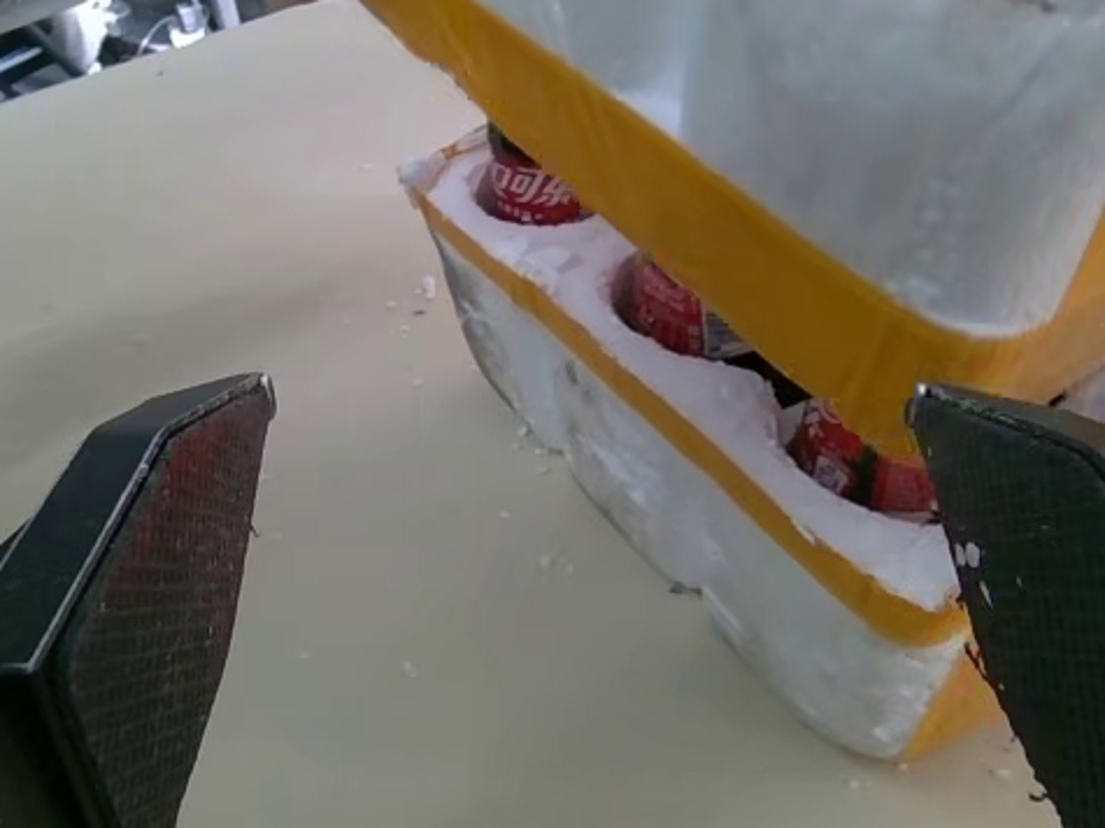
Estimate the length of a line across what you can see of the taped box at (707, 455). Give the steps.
Real span ≈ 26.3 cm
Edges: (422, 161), (971, 727)
Apparent span = √((971 − 422)² + (727 − 161)²) = 789 px
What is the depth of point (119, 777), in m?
0.064
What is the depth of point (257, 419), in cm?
9.8
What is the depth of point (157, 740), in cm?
7.0
